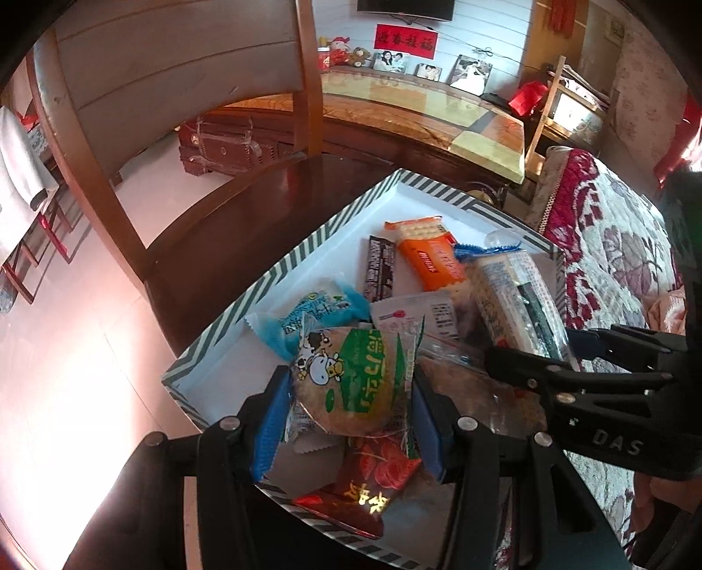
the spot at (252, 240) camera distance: 264 millimeters.
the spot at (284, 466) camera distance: 139 millimeters.
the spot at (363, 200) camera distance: 258 millimeters.
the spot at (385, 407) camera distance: 103 millimeters.
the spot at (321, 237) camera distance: 226 millimeters.
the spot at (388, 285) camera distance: 222 millimeters.
